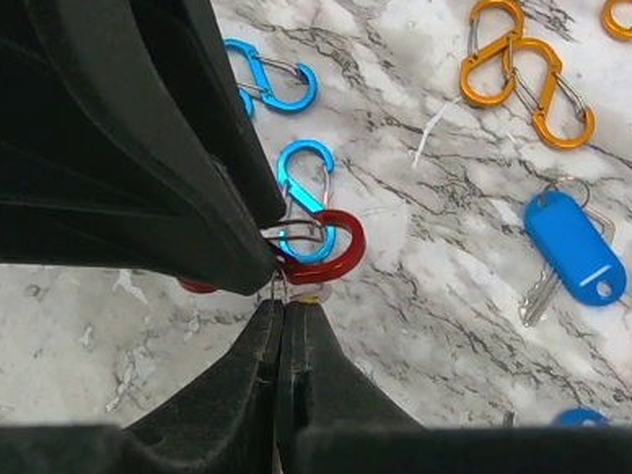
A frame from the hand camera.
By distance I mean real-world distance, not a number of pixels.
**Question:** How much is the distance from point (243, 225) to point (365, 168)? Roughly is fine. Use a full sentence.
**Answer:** From point (243, 225) to point (365, 168) it is 131mm.

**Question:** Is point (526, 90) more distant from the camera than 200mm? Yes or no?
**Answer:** yes

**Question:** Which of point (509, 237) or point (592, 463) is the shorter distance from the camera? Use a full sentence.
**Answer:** Checking point (509, 237) against point (592, 463), the one with less depth is point (592, 463).

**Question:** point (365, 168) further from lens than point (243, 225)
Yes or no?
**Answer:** yes

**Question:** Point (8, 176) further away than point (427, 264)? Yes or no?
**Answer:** no

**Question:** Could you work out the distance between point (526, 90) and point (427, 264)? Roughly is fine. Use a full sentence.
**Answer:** The distance from point (526, 90) to point (427, 264) is 82mm.

